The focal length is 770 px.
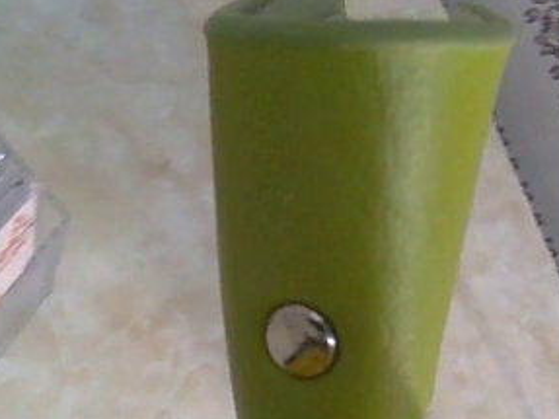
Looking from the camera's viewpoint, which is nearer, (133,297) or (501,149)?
(133,297)

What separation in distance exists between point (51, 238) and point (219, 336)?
109 millimetres

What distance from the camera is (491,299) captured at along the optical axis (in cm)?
56.1

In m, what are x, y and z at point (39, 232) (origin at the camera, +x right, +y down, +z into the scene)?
(-0.088, 0.009, 0.286)

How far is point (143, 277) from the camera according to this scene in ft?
1.175

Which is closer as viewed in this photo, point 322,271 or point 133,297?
point 322,271

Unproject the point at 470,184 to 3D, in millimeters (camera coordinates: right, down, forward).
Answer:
(14, -2, 56)

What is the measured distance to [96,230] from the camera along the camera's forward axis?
1.152 feet

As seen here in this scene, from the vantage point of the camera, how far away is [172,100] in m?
0.417

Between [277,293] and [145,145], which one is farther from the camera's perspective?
[145,145]

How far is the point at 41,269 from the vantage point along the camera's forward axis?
0.301 metres

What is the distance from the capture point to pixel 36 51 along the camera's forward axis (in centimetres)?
36.9

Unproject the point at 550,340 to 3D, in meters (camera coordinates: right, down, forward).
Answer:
(0.218, 0.104, 0.598)

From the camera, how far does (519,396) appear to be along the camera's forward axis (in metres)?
0.534

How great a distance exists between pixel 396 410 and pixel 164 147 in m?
0.353

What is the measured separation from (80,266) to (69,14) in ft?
0.439

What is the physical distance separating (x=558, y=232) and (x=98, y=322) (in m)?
0.529

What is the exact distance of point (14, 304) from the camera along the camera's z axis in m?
0.288

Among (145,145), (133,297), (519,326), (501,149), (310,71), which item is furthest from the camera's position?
(501,149)

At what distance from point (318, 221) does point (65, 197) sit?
1.020ft

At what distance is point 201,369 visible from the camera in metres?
0.358

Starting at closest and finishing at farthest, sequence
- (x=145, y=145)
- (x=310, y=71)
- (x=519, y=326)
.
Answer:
(x=310, y=71)
(x=145, y=145)
(x=519, y=326)
